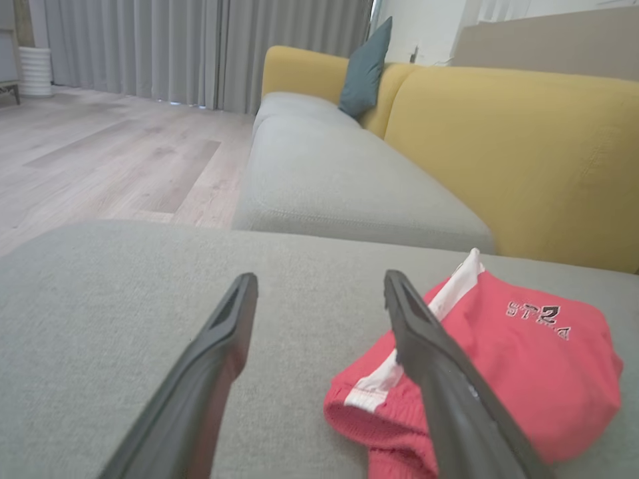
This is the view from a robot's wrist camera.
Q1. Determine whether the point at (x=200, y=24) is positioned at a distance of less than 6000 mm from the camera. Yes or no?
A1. yes

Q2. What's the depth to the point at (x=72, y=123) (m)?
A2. roughly 2.069 m

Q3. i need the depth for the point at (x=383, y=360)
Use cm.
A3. roughly 21.2 cm

